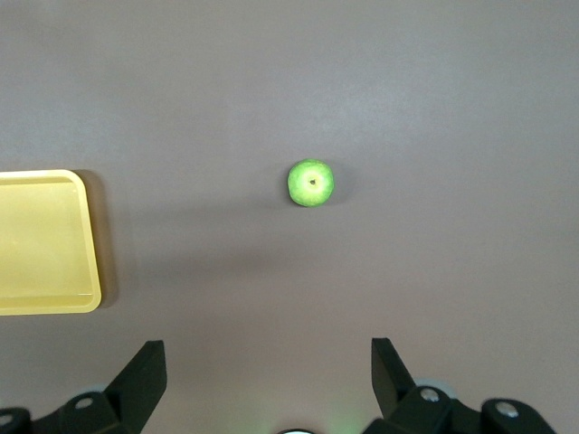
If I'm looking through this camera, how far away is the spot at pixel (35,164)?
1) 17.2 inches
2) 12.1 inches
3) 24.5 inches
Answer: 3
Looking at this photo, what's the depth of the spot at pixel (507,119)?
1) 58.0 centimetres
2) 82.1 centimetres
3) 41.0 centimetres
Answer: 1
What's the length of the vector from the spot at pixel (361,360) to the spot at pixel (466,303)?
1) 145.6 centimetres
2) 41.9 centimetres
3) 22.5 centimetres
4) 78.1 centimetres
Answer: 3
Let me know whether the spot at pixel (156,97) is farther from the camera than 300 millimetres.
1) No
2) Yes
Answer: 2
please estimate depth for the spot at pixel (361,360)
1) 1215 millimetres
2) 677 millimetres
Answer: 2
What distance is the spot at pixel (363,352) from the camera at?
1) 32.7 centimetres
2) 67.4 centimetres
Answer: 2
